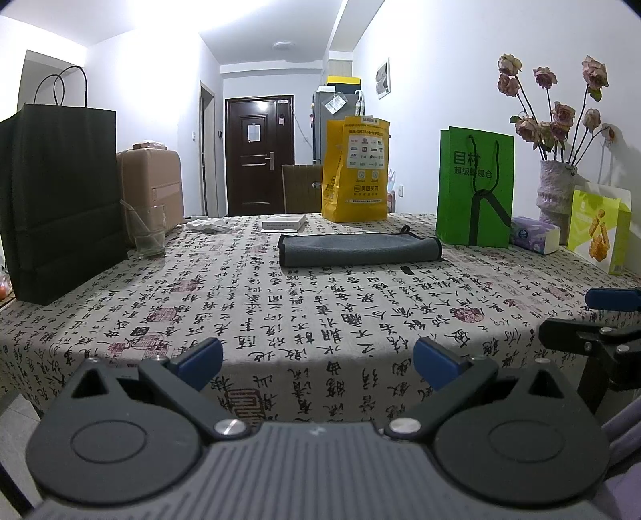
> which is nearer, the spot at [236, 70] or the spot at [525, 89]
the spot at [525, 89]
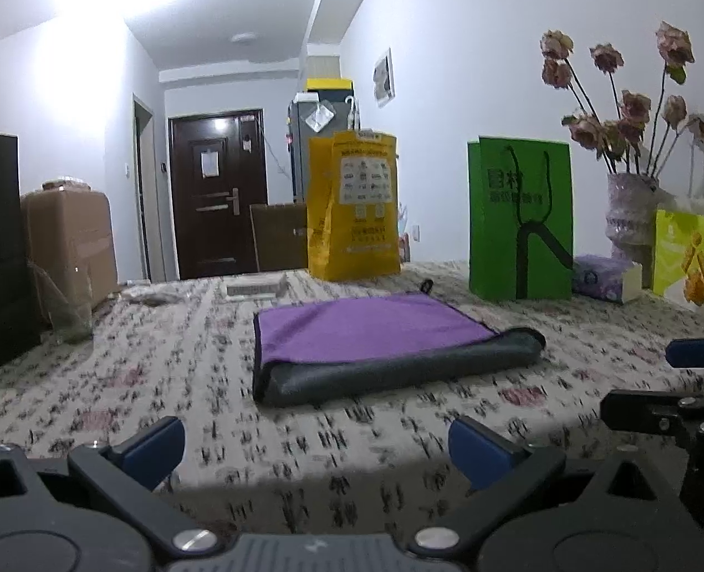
> which is nearer, the spot at [54, 363] or the spot at [463, 233]
the spot at [54, 363]
